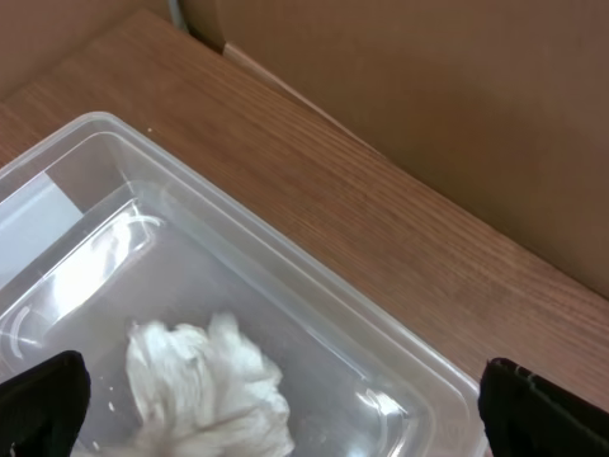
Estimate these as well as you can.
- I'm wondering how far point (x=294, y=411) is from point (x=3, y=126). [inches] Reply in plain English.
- distance from point (x=3, y=126) to point (x=294, y=411) is roughly 15.6 inches
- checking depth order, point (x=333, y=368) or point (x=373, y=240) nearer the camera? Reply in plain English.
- Between point (x=333, y=368) and point (x=373, y=240), the one that comes first in depth is point (x=333, y=368).
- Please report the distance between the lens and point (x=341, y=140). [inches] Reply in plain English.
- The camera is separated from point (x=341, y=140) by 16.4 inches.
